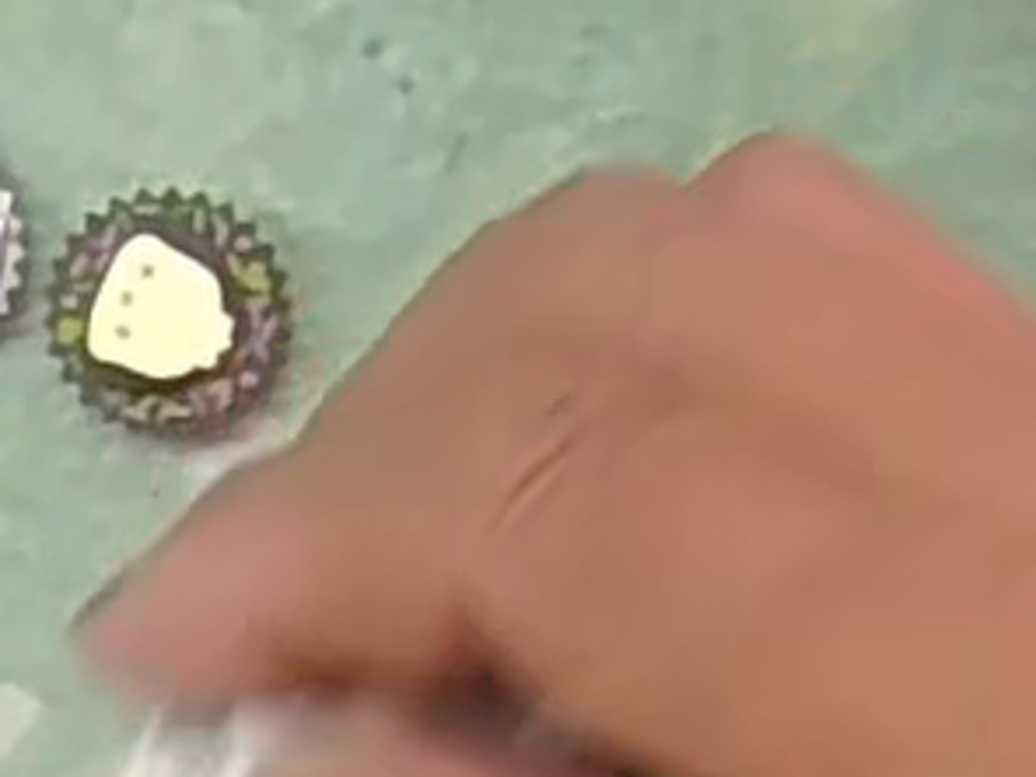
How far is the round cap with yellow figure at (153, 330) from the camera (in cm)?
29.1
